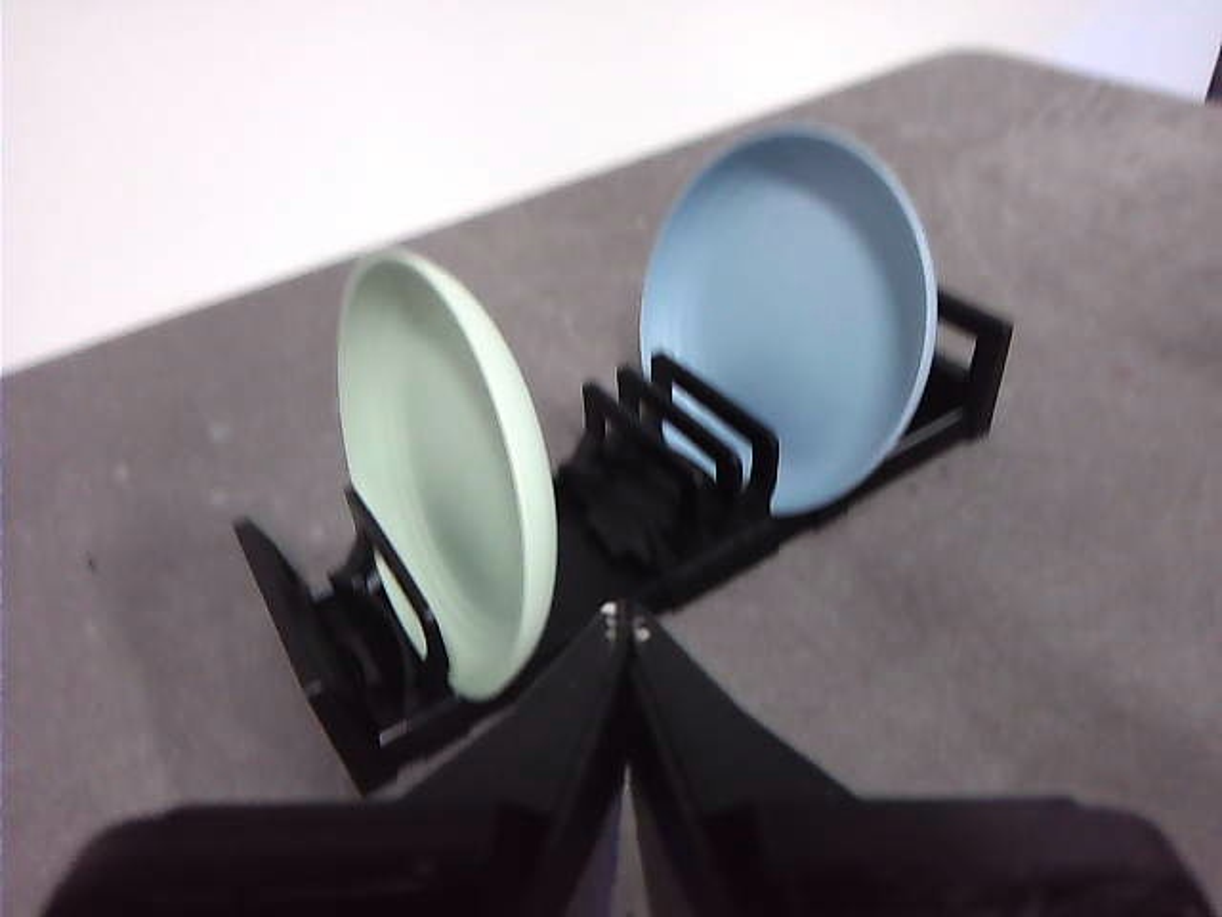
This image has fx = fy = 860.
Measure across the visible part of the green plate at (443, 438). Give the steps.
Physical size ≈ 18.7 cm
Edge pixels: (379, 254), (518, 671)
Size in pixels = √((518 - 379)² + (671 - 254)²) = 440 px
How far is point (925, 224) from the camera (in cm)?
71.1
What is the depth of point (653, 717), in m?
0.096
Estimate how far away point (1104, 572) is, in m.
0.433
